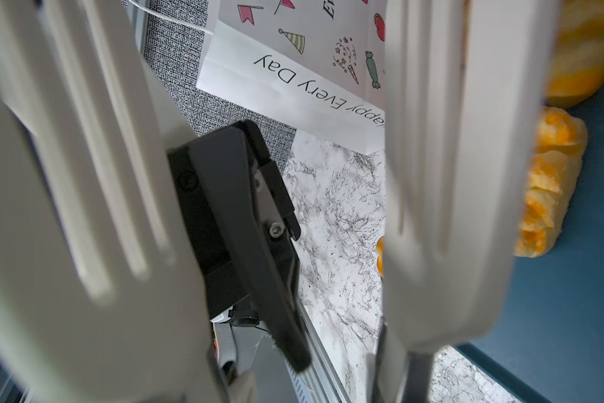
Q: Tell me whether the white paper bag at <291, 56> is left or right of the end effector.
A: Left.
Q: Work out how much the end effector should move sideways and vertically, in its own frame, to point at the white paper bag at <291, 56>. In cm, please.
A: 1.7 cm left / 11.0 cm up.
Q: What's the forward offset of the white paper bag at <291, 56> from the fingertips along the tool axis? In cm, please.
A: About 22.9 cm.
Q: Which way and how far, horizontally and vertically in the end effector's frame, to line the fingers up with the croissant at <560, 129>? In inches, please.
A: 7.3 in right / 2.4 in up.
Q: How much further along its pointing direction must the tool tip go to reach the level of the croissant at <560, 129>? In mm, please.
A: About 138 mm.
